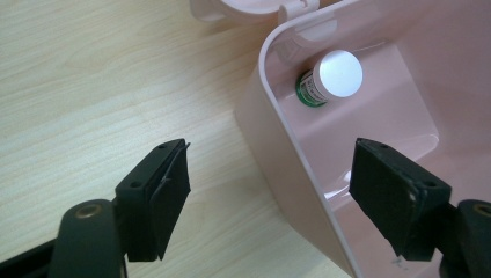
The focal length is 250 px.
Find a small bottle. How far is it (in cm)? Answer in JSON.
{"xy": [329, 82], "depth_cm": 20.6}
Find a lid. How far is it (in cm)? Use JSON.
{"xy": [248, 12], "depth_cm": 12.9}
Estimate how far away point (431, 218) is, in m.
0.068
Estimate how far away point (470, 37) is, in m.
0.220
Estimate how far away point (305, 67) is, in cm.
25.6
